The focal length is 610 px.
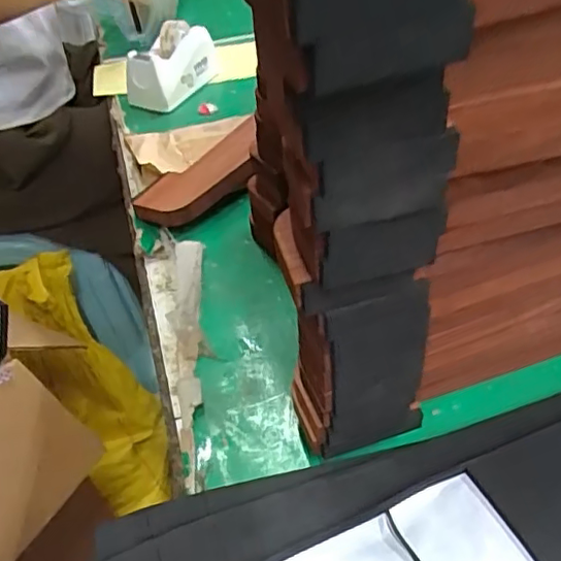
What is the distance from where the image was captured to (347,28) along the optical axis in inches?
6.28

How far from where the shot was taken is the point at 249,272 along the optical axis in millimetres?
484

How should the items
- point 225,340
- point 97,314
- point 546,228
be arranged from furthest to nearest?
point 97,314 → point 225,340 → point 546,228

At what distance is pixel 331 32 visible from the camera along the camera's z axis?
0.16 meters

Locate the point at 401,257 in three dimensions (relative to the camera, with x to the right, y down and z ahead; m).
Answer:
(0.048, -0.009, 0.240)

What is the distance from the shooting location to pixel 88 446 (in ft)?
1.87

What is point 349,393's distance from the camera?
0.30 metres

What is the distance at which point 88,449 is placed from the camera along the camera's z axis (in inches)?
22.40

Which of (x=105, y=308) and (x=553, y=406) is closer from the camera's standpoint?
(x=553, y=406)

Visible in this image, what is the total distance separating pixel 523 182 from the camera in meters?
0.25

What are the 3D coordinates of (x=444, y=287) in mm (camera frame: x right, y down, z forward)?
(79, 3, 290)

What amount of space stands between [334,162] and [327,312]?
0.07 metres

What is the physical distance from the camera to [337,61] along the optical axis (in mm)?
162

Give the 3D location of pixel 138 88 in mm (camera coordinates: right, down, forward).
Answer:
(-159, -216, 703)

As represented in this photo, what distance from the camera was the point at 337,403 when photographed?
0.990 feet

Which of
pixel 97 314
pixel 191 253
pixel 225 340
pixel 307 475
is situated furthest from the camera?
pixel 97 314

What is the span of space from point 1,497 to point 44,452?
1.96 inches

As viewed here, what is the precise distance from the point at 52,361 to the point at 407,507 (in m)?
0.68

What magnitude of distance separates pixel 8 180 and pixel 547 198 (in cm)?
75.5

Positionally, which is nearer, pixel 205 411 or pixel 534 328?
pixel 534 328

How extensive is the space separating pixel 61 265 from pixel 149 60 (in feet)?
1.09

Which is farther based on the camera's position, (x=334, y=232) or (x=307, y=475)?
(x=307, y=475)

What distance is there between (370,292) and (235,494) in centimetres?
15.0
